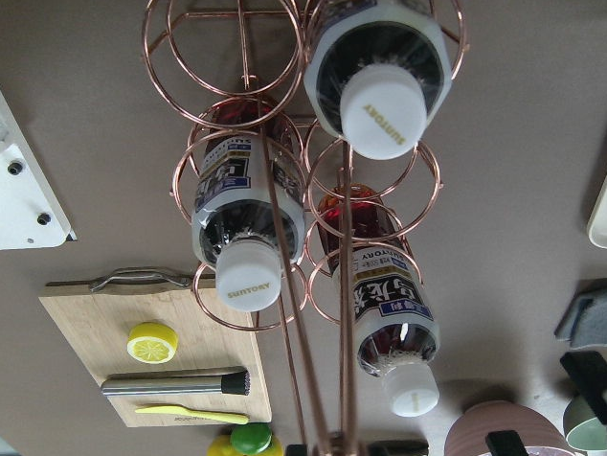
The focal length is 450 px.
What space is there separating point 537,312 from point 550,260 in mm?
95

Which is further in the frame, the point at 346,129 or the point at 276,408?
the point at 276,408

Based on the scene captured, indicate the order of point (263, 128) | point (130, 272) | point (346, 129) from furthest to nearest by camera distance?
1. point (130, 272)
2. point (263, 128)
3. point (346, 129)

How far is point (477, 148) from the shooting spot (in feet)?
1.339

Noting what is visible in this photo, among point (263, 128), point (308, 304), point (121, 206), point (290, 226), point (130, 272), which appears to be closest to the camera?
point (290, 226)

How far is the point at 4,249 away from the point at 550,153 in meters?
0.564

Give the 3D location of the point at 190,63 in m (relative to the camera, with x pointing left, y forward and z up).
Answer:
(0.090, 0.355, 0.131)

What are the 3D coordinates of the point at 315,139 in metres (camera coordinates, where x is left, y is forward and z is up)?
(-0.011, 0.400, 0.079)

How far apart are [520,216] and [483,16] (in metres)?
0.213

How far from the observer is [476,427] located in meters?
0.660

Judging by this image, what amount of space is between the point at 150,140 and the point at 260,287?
0.740 feet

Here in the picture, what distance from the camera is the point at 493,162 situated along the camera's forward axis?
16.47 inches

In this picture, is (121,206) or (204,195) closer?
(204,195)

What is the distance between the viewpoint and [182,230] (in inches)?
18.29

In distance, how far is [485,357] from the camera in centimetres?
62.7

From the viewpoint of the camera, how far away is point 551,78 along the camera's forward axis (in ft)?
1.201

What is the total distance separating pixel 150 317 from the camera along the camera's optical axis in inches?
20.86

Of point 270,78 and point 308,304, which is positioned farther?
point 308,304

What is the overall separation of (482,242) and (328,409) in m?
0.392

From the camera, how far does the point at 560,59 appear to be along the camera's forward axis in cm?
35.6

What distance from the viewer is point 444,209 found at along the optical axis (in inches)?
17.89

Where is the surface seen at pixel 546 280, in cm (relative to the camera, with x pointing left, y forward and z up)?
(-28.6, 52.4, -6.2)

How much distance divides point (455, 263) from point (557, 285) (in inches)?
5.43
